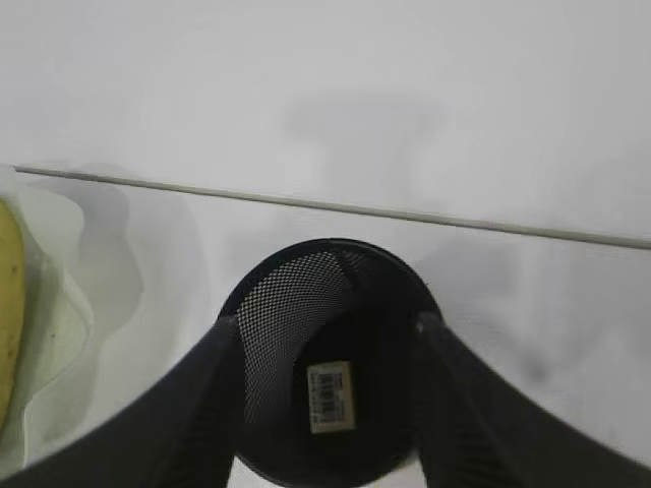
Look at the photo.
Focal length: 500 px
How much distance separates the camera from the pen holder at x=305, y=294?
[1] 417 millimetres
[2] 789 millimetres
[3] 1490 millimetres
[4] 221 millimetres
[4] 221 millimetres
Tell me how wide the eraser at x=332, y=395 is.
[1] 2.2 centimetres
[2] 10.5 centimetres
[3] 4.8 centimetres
[1] 2.2 centimetres
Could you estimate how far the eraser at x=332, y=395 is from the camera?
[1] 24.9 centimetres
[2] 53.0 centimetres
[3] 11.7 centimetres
[1] 24.9 centimetres
